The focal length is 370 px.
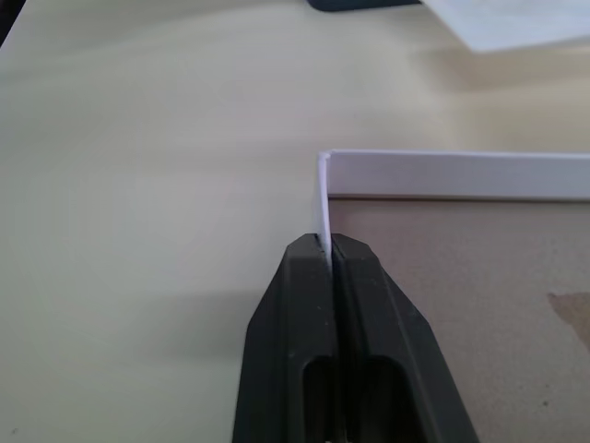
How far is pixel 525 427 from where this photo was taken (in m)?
0.083

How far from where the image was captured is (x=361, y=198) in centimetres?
11.9

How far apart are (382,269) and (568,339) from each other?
0.213ft

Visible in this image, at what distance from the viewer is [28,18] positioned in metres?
0.209

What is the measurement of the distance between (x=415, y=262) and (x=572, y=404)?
1.92 inches

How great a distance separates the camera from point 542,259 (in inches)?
4.30

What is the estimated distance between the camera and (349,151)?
10.6 centimetres

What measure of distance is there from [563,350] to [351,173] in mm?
73

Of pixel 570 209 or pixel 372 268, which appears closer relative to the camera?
pixel 372 268

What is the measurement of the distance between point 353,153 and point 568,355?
0.077m

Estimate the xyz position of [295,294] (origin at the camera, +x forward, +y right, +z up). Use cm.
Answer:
(6.6, 0.1, -1.3)

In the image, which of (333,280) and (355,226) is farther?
(355,226)

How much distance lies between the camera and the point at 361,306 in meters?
0.063

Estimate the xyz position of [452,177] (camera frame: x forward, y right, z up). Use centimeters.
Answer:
(11.5, 5.1, 1.4)

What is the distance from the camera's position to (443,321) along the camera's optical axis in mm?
97

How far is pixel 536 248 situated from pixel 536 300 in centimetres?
1.8

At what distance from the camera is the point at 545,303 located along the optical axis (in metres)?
0.101

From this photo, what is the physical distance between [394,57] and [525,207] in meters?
0.107

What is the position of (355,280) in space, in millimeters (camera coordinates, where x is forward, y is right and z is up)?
(68, 12, -11)

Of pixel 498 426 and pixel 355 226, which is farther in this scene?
pixel 355 226

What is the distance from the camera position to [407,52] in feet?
0.621
